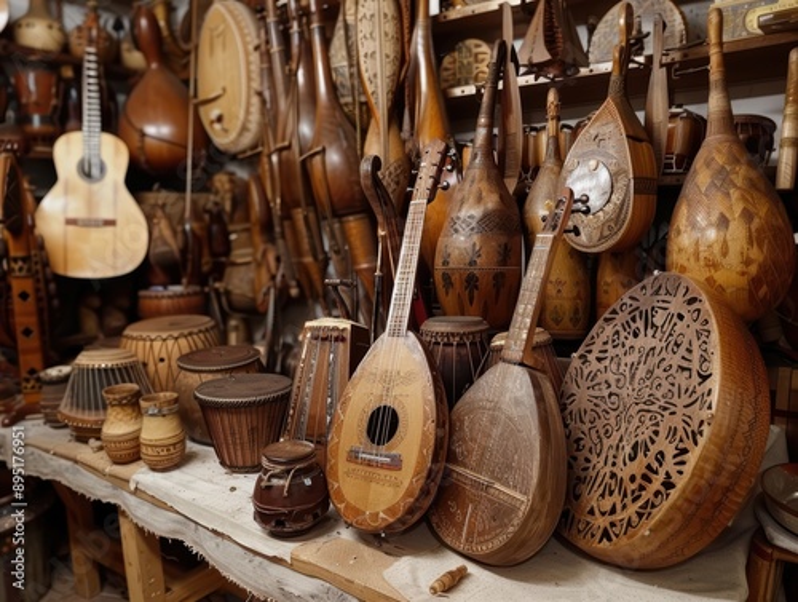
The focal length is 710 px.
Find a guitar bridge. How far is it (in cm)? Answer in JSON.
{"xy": [375, 459], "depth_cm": 149.6}
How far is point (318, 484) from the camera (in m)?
1.571
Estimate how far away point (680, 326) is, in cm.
137.1
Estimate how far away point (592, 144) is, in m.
1.713
